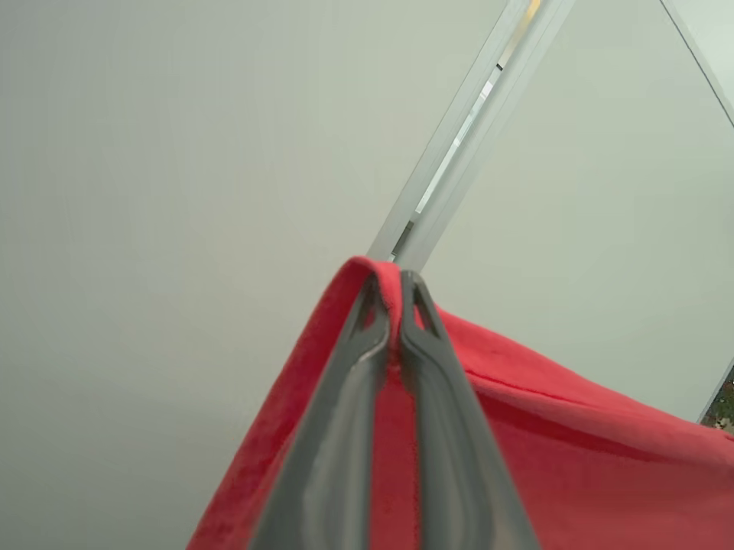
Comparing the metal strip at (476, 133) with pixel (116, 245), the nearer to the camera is pixel (116, 245).
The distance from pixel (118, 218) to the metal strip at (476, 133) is 16 inches.
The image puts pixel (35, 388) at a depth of 15 inches.
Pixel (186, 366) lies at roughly 17 inches from the camera.
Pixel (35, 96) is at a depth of 12 inches.
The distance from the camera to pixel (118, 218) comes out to 14 inches.
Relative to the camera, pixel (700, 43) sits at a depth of 22 inches.
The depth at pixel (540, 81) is 19 inches.
